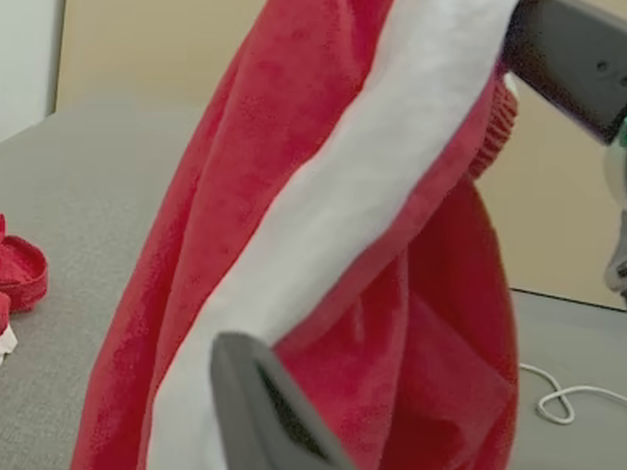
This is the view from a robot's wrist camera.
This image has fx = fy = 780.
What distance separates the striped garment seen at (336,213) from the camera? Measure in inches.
8.0 in
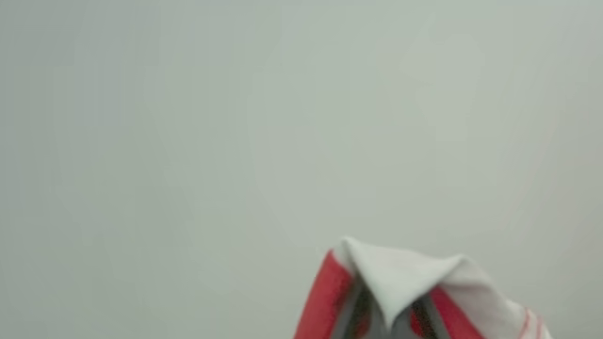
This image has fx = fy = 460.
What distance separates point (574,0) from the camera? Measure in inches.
28.6 in
